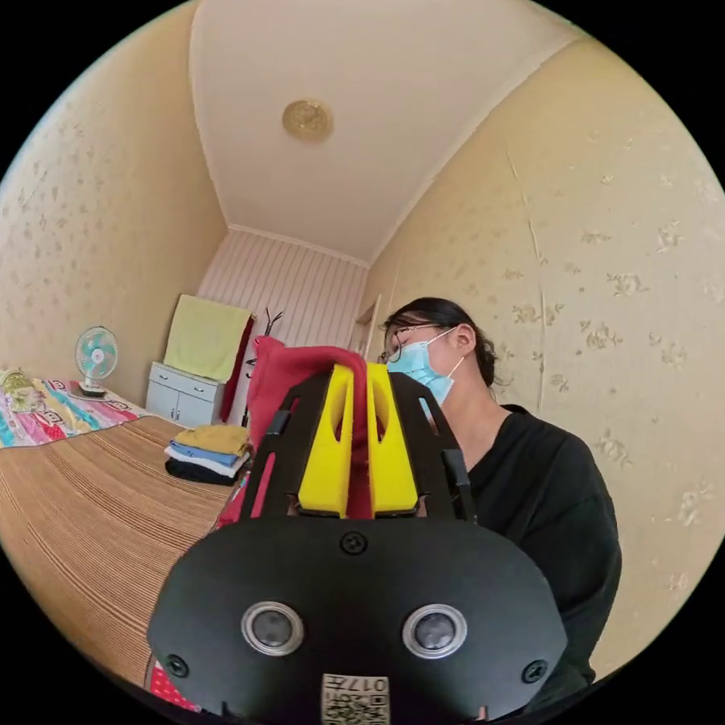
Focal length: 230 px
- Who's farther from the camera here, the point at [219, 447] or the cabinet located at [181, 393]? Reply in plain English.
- Between the point at [219, 447] and the cabinet located at [181, 393], the more distant from the lens is the cabinet located at [181, 393].
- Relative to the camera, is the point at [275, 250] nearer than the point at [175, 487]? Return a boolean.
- false
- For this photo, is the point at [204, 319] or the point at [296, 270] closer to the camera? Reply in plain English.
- Of the point at [204, 319] and the point at [296, 270], the lower depth value goes to the point at [204, 319].
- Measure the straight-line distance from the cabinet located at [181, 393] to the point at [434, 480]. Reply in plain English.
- The direct distance between the cabinet located at [181, 393] and the point at [434, 480] works out to 3.2 m.
